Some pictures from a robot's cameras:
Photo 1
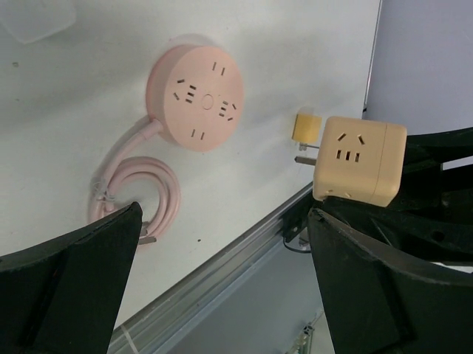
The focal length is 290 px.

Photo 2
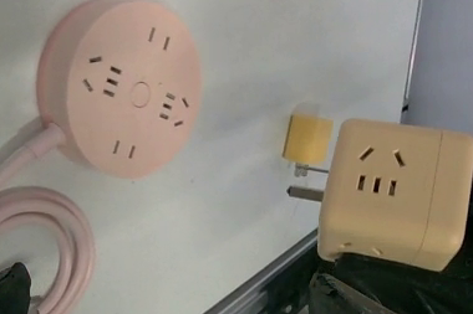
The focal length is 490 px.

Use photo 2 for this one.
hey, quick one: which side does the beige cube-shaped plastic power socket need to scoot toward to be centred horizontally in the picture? left
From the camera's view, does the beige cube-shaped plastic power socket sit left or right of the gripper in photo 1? right
